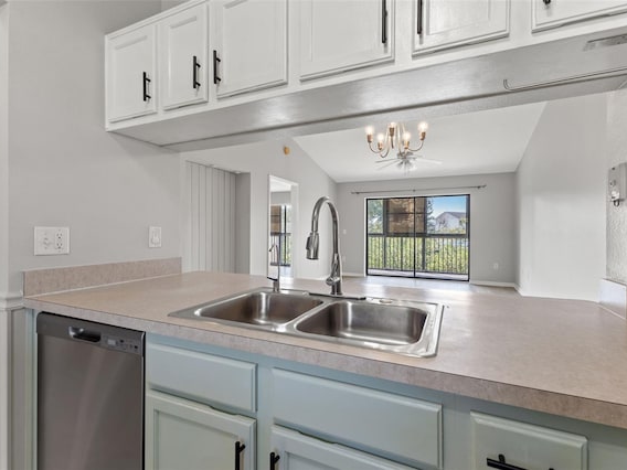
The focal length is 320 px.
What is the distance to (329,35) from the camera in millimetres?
1105

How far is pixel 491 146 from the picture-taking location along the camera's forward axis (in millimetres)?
5707

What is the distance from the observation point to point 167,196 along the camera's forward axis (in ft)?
6.73

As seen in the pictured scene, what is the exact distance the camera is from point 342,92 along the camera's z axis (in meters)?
1.19

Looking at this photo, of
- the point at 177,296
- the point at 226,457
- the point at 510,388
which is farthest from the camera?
the point at 177,296

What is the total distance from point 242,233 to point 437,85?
12.1ft

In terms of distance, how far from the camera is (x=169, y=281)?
1.82m

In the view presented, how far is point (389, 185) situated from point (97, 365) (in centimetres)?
740

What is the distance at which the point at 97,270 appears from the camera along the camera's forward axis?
1.65 m

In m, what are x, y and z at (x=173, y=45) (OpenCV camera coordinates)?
(-0.63, -0.86, 1.45)

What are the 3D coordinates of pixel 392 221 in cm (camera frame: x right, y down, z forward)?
(207, -36, 821)

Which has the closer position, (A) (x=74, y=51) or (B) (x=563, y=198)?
(A) (x=74, y=51)

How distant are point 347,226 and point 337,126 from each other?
692 cm

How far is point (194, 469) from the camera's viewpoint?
0.99 meters

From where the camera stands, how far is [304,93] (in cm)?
120

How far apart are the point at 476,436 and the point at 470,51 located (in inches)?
40.0

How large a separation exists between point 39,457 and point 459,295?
2.02 m

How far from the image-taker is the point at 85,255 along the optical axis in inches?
63.9

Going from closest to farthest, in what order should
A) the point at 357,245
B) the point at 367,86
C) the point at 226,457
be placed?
1. the point at 226,457
2. the point at 367,86
3. the point at 357,245

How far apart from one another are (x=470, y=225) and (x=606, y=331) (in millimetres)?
6936

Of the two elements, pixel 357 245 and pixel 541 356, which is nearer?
pixel 541 356

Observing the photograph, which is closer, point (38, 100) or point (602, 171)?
point (38, 100)

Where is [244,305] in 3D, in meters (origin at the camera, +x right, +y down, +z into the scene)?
(-0.32, 0.33, 1.47)
